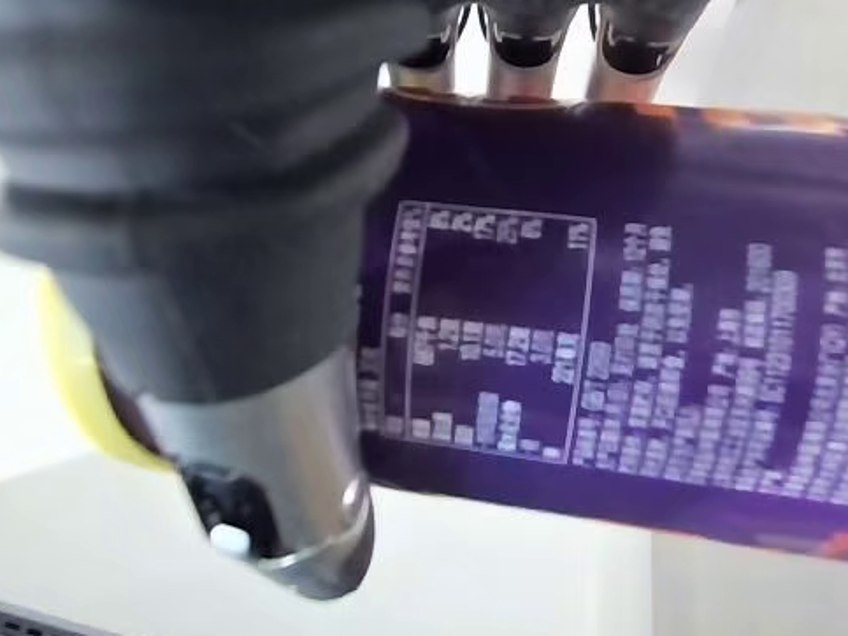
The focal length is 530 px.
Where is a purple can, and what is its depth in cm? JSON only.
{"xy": [696, 322], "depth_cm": 7.7}
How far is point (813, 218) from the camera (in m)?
0.077
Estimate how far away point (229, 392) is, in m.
0.061
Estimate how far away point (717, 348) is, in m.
0.076
